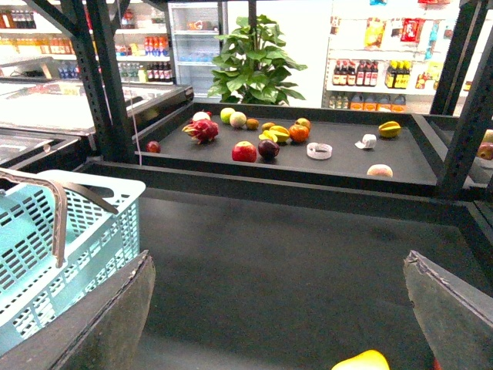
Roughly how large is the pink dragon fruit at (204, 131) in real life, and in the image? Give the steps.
Actual size ≈ 12.2 cm
Edge pixels: (191, 121), (214, 138)
Apparent size = √((214 − 191)² + (138 − 121)²) = 29 px
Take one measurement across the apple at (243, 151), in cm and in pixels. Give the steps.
Actual size ≈ 9.0 cm
Edge pixels: (232, 151), (256, 151)
Apparent size = 256 − 232 = 24 px
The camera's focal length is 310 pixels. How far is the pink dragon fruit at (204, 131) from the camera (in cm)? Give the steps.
Depth = focal length × actual size / apparent size = 310 × 12.2 / 29 = 130.4 cm
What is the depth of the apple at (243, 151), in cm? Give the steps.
Depth = focal length × actual size / apparent size = 310 × 9.0 / 24 = 116.2 cm
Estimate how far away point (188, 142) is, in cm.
133.8
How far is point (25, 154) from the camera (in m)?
0.913
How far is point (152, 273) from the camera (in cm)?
9.9
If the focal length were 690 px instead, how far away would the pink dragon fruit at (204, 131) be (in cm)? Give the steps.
Depth = focal length × actual size / apparent size = 690 × 12.2 / 29 = 290.3 cm
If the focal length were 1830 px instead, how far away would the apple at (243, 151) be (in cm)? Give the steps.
Depth = focal length × actual size / apparent size = 1830 × 9.0 / 24 = 686.2 cm
